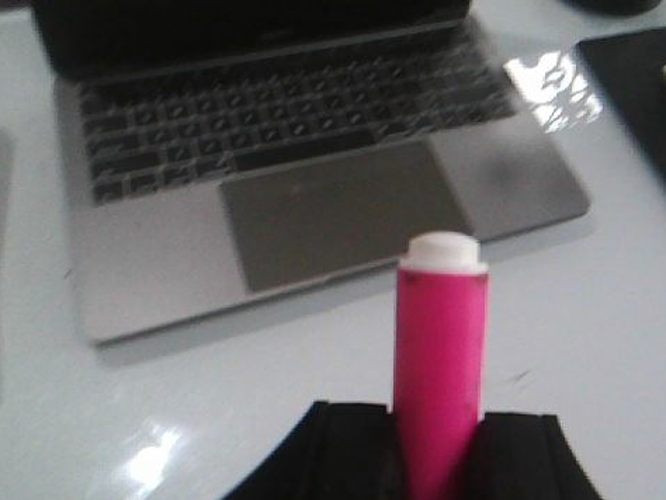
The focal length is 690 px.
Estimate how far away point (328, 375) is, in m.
0.366
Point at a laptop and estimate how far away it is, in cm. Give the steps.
Position in the image: (259, 148)
Endpoints: (64, 172), (523, 102)
Size in the image = sqrt((523 - 64)^2 + (172 - 102)^2) = 464 px
True size ≈ 30.1 cm
Distance = focal length * true size / size in the image = 690 * 30.1 / 464 = 44.8 cm
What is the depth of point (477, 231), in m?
0.421
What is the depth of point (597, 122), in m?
0.500
